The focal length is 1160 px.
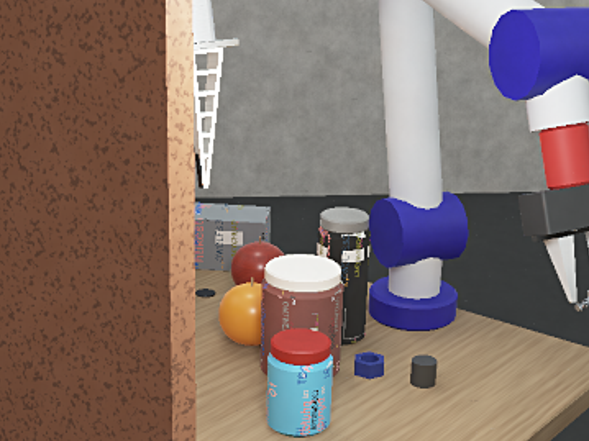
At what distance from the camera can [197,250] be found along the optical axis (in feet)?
5.13

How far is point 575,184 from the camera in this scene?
3.600ft

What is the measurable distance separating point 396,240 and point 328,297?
7.14 inches

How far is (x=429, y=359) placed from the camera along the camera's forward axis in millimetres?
1255

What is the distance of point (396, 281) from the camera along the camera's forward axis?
140.8cm

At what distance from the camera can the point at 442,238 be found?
54.18 inches

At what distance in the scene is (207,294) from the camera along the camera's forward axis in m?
1.49

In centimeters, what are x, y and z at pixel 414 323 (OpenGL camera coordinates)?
(14.4, -12.4, -138.9)

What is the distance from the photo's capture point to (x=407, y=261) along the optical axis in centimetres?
137.8

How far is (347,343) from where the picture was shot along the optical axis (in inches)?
52.84

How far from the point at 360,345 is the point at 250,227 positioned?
27.3 cm

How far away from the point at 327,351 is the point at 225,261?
467 mm

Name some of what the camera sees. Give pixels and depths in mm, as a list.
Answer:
- cylinder (424,371): 1242 mm
- nut (369,364): 1263 mm
- jar (299,382): 1113 mm

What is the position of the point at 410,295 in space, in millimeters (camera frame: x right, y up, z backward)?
(141, -91, -1403)
